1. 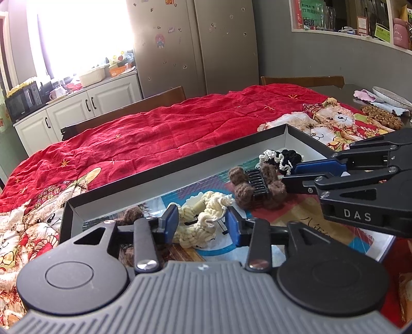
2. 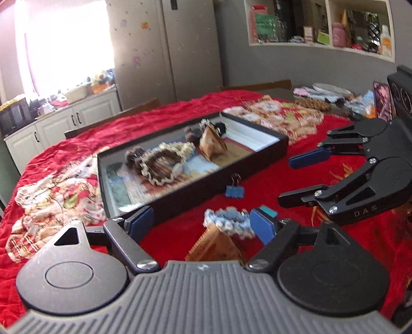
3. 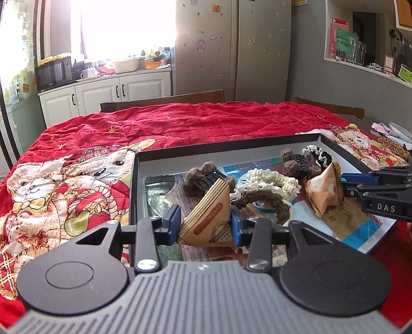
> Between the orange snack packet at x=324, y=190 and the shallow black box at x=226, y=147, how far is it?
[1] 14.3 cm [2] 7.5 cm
[1] 14.3 cm
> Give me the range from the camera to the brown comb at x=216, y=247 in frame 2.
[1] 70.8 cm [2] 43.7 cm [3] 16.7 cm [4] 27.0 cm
[3] 16.7 cm
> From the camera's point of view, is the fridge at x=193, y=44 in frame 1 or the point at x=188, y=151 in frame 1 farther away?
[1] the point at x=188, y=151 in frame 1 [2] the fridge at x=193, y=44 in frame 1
[2] the fridge at x=193, y=44 in frame 1
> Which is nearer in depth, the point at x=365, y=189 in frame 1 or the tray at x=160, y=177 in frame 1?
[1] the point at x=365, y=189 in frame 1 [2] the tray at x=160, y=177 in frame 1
[1] the point at x=365, y=189 in frame 1
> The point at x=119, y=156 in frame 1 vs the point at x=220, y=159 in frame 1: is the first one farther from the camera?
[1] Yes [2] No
[1] Yes
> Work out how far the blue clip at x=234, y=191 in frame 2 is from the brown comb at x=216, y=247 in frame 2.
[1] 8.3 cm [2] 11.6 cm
[2] 11.6 cm
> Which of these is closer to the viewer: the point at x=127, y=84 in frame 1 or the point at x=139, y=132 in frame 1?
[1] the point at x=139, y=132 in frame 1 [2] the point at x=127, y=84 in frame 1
[1] the point at x=139, y=132 in frame 1
